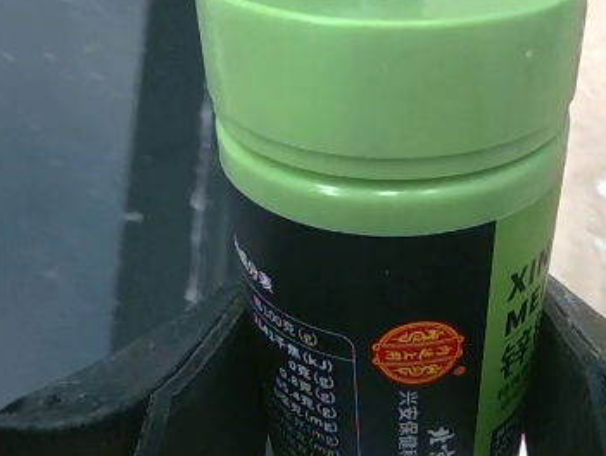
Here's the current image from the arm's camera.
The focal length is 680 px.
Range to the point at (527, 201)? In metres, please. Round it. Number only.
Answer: 0.08
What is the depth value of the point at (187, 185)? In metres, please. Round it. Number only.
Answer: 0.38
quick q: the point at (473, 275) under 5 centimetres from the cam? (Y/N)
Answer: N
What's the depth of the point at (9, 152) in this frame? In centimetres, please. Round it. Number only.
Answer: 44
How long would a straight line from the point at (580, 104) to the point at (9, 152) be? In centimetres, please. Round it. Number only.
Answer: 34
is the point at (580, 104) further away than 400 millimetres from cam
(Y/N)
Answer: N
